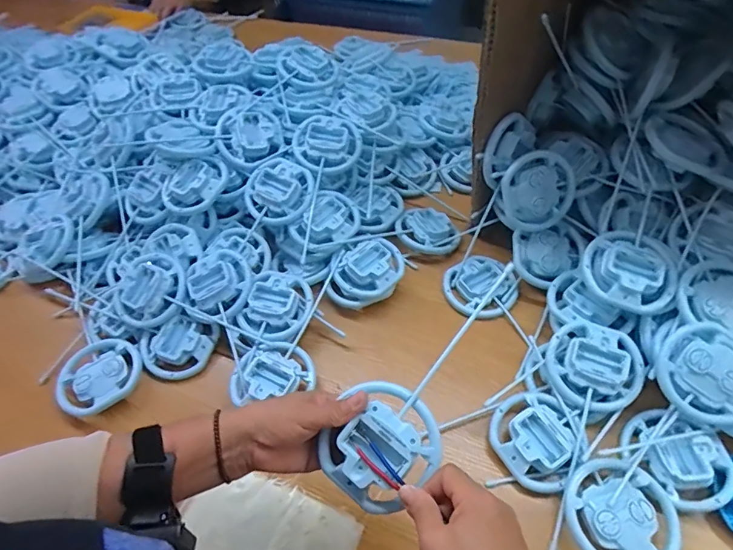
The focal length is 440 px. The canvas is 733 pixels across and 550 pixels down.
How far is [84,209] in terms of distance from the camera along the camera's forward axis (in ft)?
2.301

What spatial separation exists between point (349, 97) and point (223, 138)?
219 millimetres

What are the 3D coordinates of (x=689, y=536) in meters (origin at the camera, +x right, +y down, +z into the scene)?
(0.323, 0.262, 0.442)

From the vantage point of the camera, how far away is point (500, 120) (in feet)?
1.887

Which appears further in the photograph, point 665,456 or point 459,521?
point 665,456

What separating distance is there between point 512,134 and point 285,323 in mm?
389

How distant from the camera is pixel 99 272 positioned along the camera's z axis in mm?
708

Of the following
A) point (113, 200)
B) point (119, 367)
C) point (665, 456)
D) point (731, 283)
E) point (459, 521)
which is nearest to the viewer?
point (459, 521)

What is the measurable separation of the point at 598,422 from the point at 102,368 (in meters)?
0.629

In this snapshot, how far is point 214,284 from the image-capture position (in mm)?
599

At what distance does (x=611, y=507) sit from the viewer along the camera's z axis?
0.434 m

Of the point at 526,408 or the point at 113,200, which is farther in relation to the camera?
the point at 113,200

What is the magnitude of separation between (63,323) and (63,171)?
29.1cm

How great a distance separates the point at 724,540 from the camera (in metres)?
0.438

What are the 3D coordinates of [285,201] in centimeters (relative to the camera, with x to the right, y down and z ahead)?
(-11.8, -10.7, 64.1)

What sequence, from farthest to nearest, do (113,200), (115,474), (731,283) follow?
1. (113,200)
2. (731,283)
3. (115,474)

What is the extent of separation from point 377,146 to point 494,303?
31.4 centimetres

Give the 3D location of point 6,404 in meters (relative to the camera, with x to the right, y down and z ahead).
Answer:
(-0.594, 0.215, 0.729)

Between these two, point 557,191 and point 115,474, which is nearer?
point 115,474

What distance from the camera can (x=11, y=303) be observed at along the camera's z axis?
721 millimetres

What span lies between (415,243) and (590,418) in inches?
13.01

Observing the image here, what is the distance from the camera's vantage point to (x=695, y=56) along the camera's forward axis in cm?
57.2

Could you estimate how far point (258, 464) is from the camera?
0.373m
